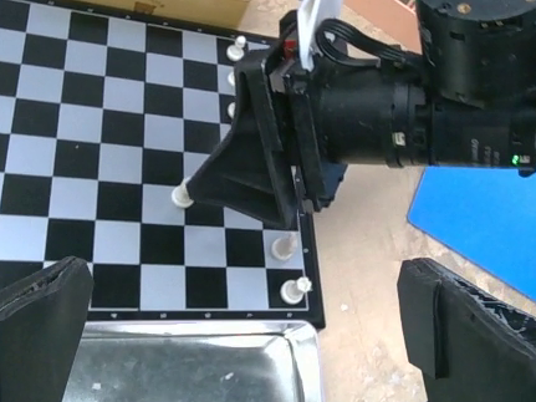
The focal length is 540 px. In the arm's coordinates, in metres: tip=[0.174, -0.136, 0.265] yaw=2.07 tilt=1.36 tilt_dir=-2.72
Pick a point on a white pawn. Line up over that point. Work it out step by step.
White pawn: pixel (295, 289)
Where the gripper would land: (134, 391)
Gap right in the picture: about 0.109 m
Gap up in the picture: about 0.076 m
Picture right, in the arm's axes = (cos(yaw), sin(yaw)) = (cos(2.07), sin(2.07)) = (-0.479, 0.878)
Picture up, in the arm's axes = (-sin(yaw), cos(yaw)) = (-0.878, -0.479)
Move = gap right * picture right + gap up * picture up = 0.109 * (-0.479, 0.878) + 0.076 * (-0.878, -0.479) = (-0.119, 0.059) m
Goal = tip + move = (0.174, -0.136) + (-0.119, 0.059) = (0.055, -0.077) m
Length of the move = sqrt((-0.119)^2 + 0.059^2) = 0.133 m
Lined up already (within 0.02 m)? 0.133 >= 0.02, so no
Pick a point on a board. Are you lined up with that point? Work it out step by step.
Board: pixel (90, 92)
Where the gripper would land: (134, 391)
Gap right in the picture: about -0.064 m
Gap up in the picture: about 0.216 m
Picture right, in the arm's axes = (cos(yaw), sin(yaw)) = (cos(2.07), sin(2.07)) = (-0.479, 0.878)
Picture up, in the arm's axes = (-sin(yaw), cos(yaw)) = (-0.878, -0.479)
Move = gap right * picture right + gap up * picture up = -0.064 * (-0.479, 0.878) + 0.216 * (-0.878, -0.479) = (-0.159, -0.160) m
Goal = tip + move = (0.174, -0.136) + (-0.159, -0.160) = (0.015, -0.296) m
Length of the move = sqrt((-0.159)^2 + (-0.160)^2) = 0.226 m
Lined up (within 0.02 m)? 0.226 >= 0.02, so no
